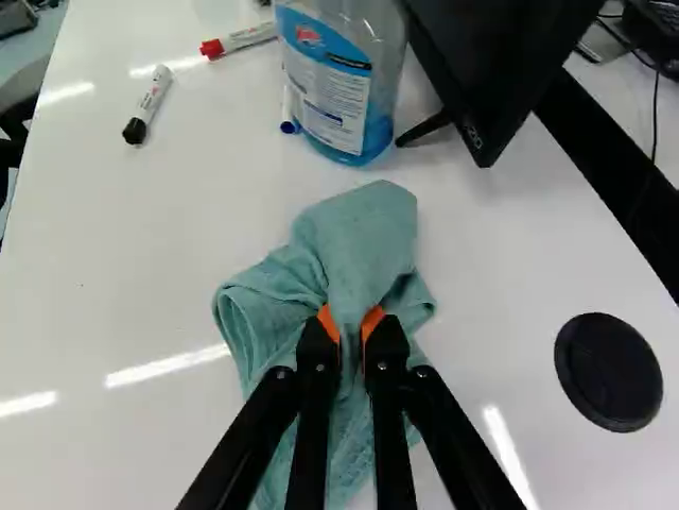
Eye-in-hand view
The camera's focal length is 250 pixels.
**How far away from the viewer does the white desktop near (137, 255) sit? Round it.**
22 centimetres

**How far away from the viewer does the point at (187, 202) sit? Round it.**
25 centimetres

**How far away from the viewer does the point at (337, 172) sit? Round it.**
27 centimetres

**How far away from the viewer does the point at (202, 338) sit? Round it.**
20 centimetres

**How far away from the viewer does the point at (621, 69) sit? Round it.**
32 centimetres

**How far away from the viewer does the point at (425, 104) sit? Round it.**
30 centimetres

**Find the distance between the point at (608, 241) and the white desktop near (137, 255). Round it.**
44 centimetres

